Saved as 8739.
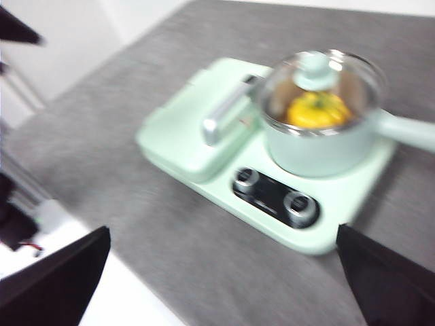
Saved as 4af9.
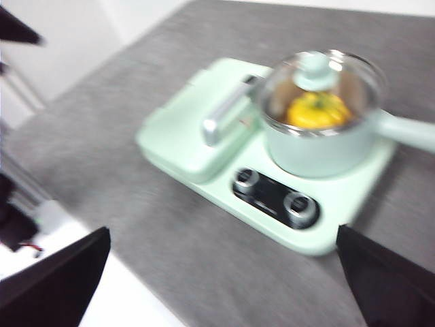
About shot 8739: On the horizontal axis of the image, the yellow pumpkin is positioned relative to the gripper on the right.
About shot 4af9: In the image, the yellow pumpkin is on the right.
